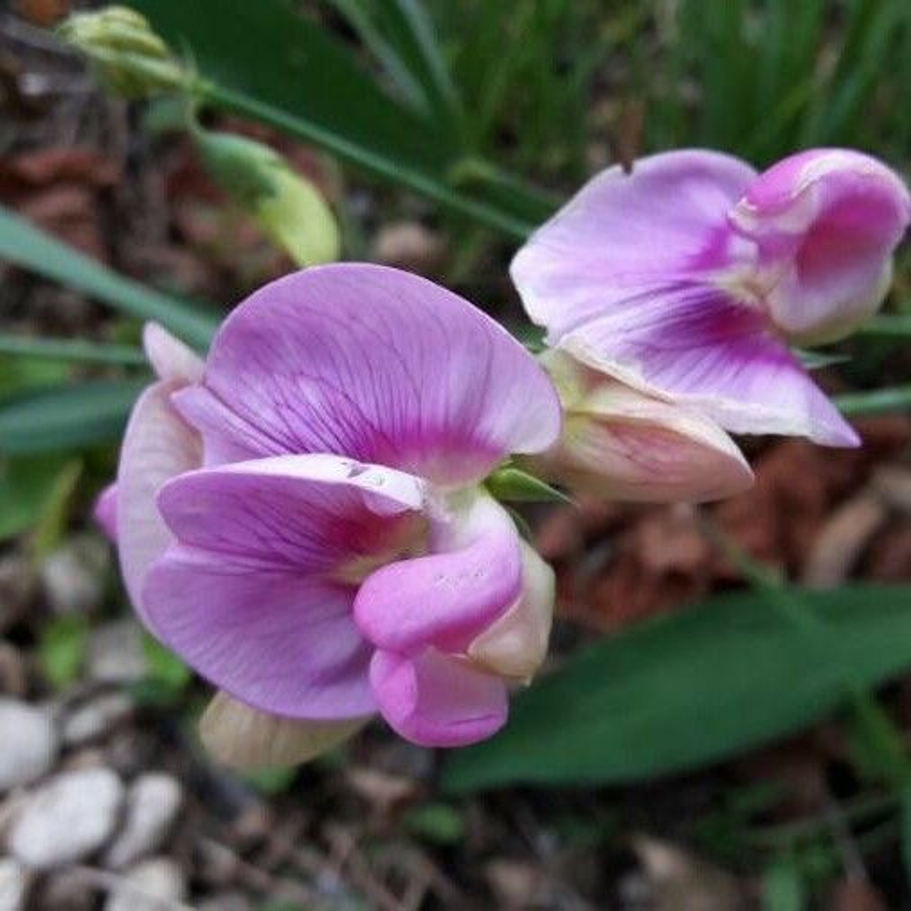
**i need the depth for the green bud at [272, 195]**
19.7 cm.

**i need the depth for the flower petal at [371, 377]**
16.2 cm.

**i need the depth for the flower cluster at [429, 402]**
16.3 cm.

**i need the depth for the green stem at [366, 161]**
20.3 cm.

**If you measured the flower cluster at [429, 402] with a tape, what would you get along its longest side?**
5.7 cm.

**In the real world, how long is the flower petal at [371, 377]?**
2.2 cm.

